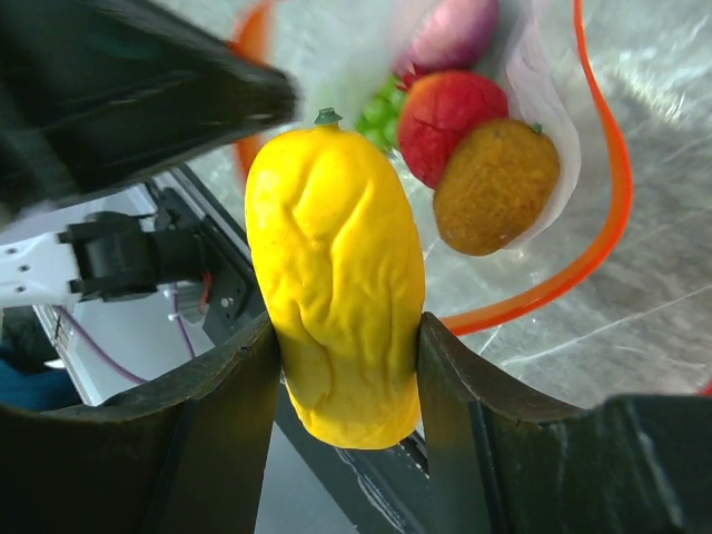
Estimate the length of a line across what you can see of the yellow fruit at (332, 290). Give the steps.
Actual size ≈ 4.4 cm
Opposite edges: (265, 305), (423, 271)
Size in the image = sqrt((423 - 265)^2 + (305 - 271)^2) = 162 px
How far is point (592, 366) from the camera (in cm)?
28.1
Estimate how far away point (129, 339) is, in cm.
69.2
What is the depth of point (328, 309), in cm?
11.6
